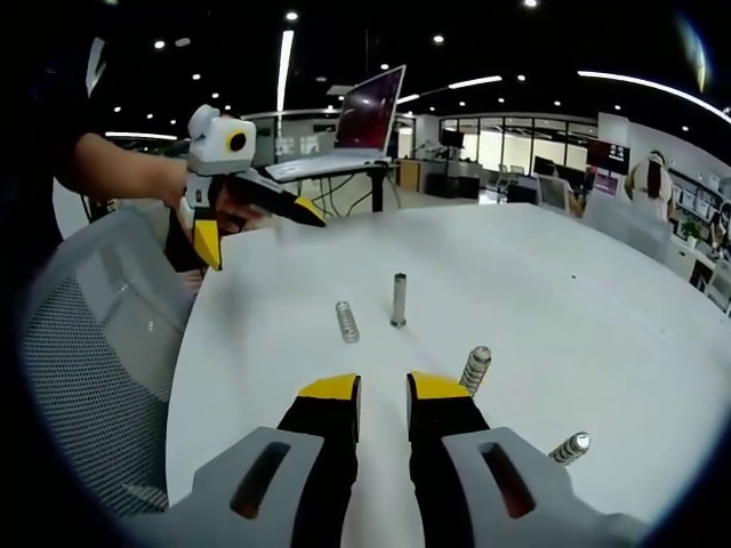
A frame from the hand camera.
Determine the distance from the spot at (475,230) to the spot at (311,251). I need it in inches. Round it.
15 inches
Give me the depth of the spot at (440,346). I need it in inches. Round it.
8 inches
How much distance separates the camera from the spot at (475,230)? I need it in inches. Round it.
21 inches
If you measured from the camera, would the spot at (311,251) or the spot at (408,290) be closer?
the spot at (408,290)
